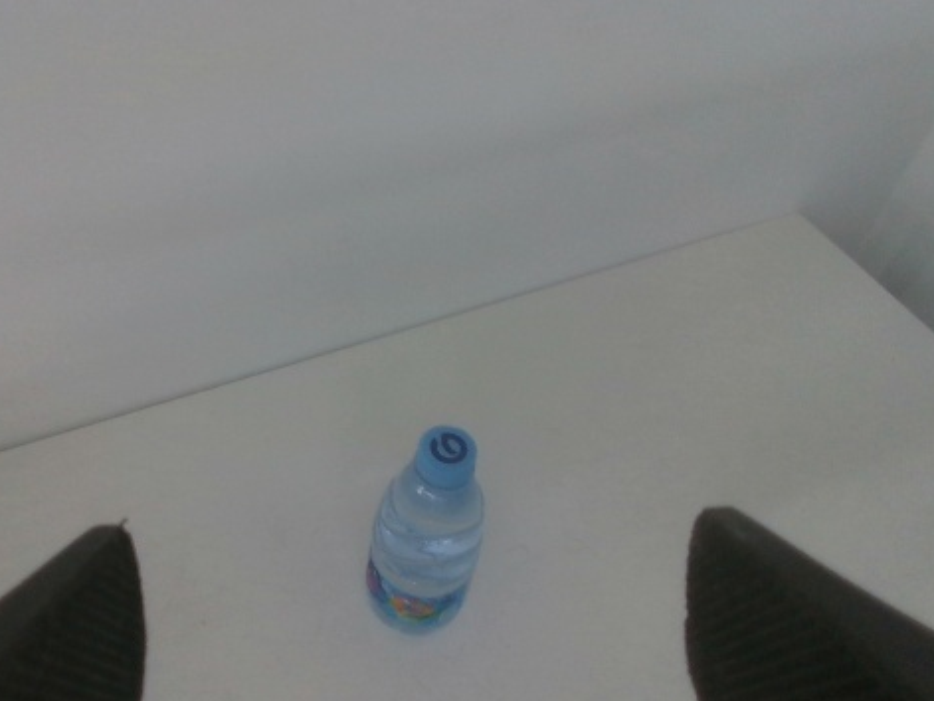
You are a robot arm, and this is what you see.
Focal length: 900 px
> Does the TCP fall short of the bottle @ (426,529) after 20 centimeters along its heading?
Yes.
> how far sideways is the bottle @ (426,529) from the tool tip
1.9 centimeters right.
